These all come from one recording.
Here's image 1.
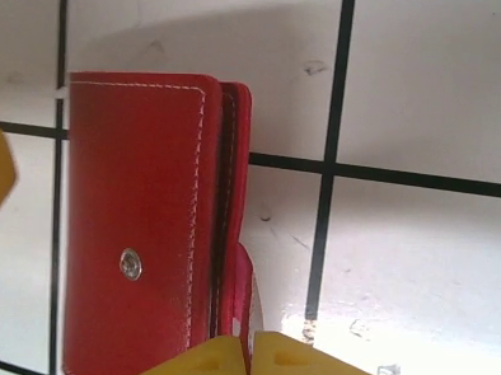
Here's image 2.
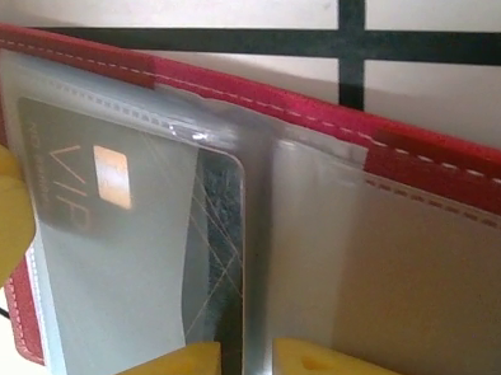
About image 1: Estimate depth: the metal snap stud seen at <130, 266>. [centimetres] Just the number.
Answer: 14.0
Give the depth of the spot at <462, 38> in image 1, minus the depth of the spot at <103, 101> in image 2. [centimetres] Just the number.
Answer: 5.0
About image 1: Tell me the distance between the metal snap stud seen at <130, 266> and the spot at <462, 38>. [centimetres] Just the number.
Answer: 11.2
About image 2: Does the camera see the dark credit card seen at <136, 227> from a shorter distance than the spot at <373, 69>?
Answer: no
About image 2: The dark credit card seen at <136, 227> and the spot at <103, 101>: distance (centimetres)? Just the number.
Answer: 2.4
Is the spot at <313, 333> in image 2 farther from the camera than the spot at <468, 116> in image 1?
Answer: no
